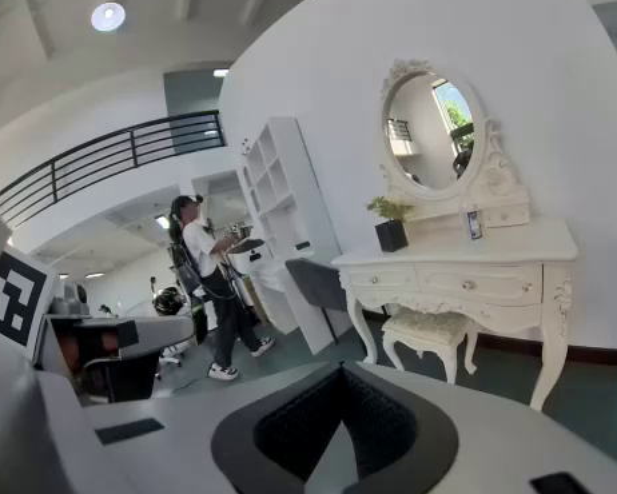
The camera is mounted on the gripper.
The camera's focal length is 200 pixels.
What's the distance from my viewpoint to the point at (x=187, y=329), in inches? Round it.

7 in

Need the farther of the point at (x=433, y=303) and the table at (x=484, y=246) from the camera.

The point at (x=433, y=303)

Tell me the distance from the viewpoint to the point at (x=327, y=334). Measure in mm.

1570 mm

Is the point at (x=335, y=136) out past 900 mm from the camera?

Yes

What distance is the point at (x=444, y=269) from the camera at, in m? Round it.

0.52 m

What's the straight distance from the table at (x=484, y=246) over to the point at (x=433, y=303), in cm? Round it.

27 cm

